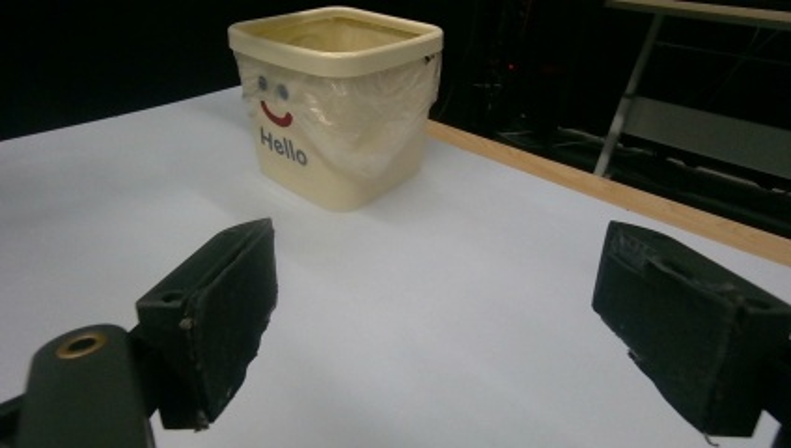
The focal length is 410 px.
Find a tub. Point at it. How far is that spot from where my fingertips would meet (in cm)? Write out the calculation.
Where the fingertips would meet: pixel (426, 247), depth ≈ 11.2 cm
Tub: pixel (336, 131), depth ≈ 34.0 cm
Ahead = object depth − fingertip depth = 34.0 − 11.2 = 22.8 cm
Right of the fingertips ≈ -5.7 cm
Down from the fingertips ≈ -8.3 cm
Total distance = √(ahead² + right² + down²) = √(22.8² + (-5.7)² + (-8.3)²) = 24.9 cm
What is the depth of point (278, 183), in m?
0.428
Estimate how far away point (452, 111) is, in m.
1.736
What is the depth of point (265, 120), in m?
0.384
